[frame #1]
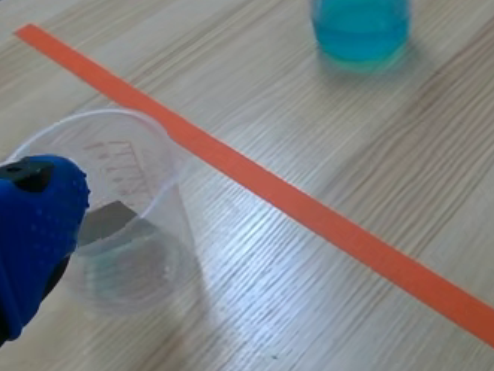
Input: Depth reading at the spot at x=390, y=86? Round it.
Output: 43 cm
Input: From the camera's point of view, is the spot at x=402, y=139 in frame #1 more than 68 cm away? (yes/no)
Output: No
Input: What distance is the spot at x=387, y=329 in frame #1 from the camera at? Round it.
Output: 31 cm
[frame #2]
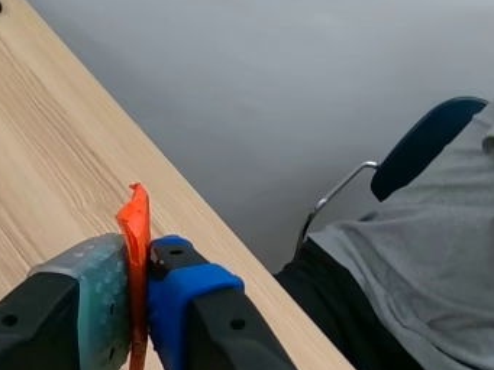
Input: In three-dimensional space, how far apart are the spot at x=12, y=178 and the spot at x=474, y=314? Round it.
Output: 58 cm
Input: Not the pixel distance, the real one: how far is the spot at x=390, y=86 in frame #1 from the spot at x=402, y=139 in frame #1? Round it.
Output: 6 cm
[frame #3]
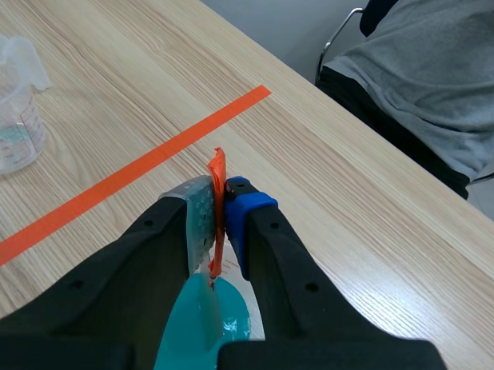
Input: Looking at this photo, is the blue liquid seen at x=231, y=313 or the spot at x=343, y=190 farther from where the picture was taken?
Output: The spot at x=343, y=190
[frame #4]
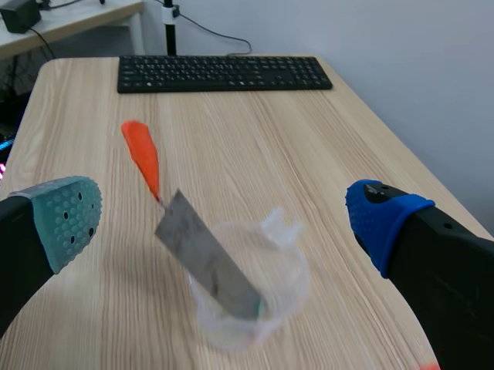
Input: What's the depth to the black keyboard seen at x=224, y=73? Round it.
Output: 58 cm
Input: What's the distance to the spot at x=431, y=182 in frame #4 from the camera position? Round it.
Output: 45 cm
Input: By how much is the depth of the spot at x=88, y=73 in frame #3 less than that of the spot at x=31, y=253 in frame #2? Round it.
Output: 12 cm
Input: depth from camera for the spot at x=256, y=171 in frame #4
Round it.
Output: 43 cm
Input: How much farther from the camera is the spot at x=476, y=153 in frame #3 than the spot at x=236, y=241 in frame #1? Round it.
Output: 27 cm
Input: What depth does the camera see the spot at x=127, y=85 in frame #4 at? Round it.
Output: 52 cm
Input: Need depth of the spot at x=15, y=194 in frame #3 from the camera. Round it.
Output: 30 cm
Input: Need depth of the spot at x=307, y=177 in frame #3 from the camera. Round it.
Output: 36 cm
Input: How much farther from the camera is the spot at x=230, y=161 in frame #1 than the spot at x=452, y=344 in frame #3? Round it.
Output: 11 cm
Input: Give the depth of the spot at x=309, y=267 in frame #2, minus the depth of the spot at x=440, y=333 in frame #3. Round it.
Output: 57 cm
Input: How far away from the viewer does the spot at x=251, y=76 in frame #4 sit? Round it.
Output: 59 cm
